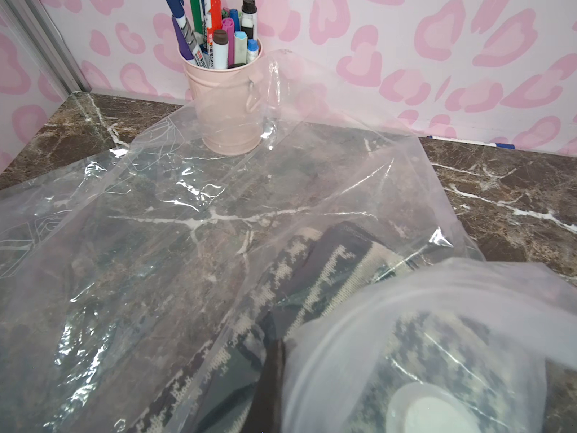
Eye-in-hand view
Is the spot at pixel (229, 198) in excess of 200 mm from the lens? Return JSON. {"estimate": true}
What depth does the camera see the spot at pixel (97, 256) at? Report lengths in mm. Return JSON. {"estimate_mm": 260}
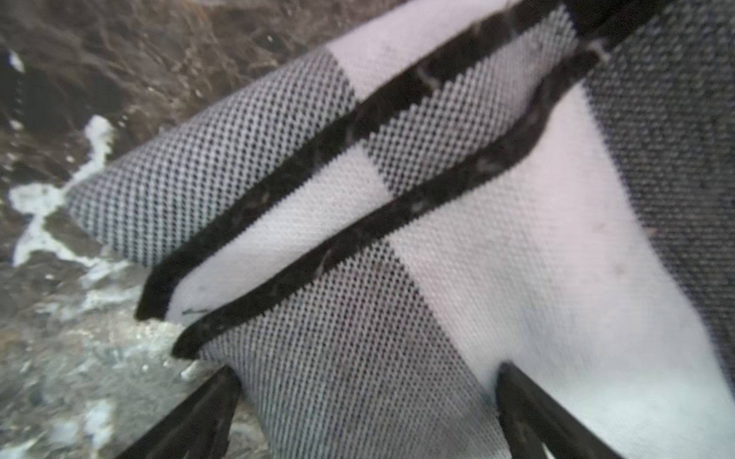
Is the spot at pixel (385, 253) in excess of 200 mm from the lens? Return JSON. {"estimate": false}
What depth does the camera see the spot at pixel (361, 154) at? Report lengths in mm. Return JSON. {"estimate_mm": 70}
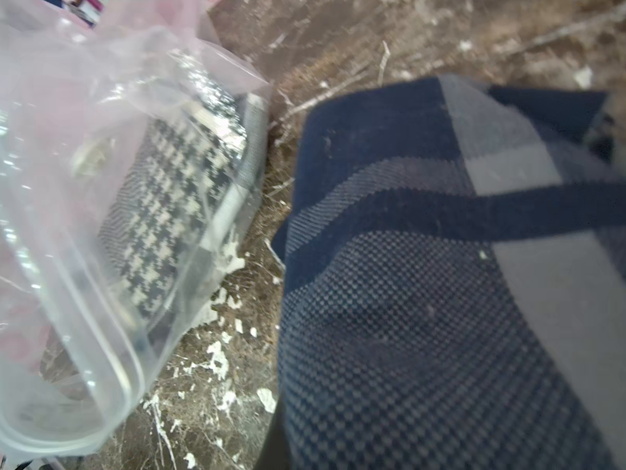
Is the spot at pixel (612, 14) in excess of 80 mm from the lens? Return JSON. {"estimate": true}
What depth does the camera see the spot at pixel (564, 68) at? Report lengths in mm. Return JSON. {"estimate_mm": 165}
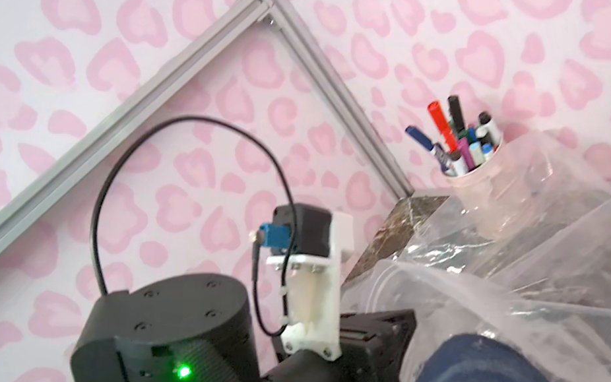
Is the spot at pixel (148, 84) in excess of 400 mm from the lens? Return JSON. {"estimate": true}
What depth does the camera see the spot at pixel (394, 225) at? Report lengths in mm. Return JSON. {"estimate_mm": 802}
